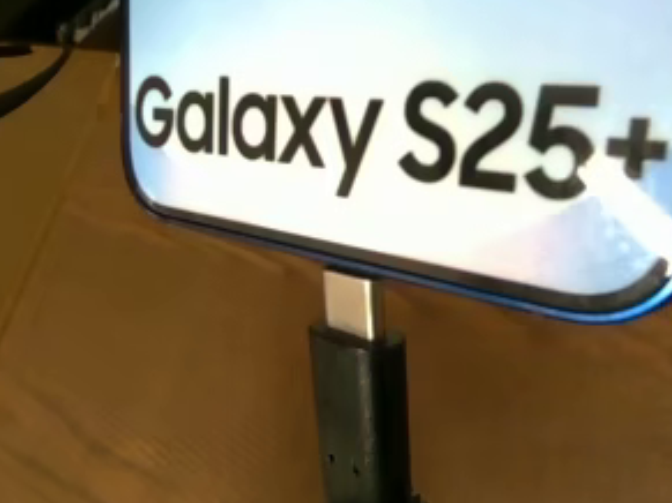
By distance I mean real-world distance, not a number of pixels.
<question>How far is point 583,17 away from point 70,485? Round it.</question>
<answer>About 28 inches</answer>
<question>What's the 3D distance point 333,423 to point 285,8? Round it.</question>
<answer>About 2 inches</answer>
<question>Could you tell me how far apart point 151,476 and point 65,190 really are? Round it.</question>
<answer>About 17 inches</answer>
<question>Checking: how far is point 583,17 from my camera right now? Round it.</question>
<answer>About 2 inches</answer>
